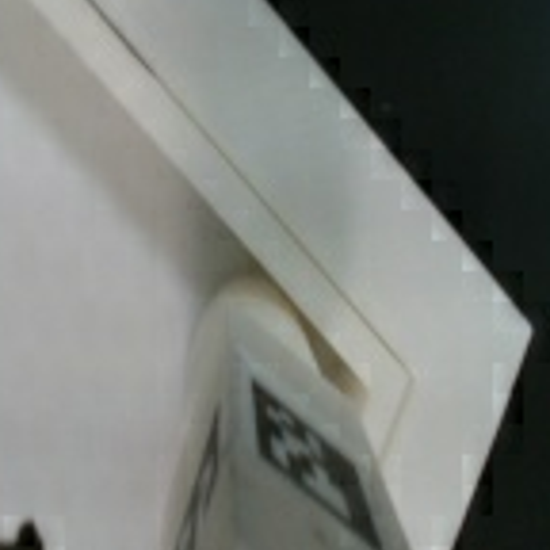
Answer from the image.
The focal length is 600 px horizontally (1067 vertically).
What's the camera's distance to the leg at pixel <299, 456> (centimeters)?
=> about 8.9 cm
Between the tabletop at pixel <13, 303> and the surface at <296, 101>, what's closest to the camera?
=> the surface at <296, 101>
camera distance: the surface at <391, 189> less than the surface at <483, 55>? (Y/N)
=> Y
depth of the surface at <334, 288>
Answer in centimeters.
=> about 13.7 cm
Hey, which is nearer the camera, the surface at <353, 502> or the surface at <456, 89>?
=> the surface at <353, 502>
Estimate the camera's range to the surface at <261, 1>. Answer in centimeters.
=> about 12.9 cm
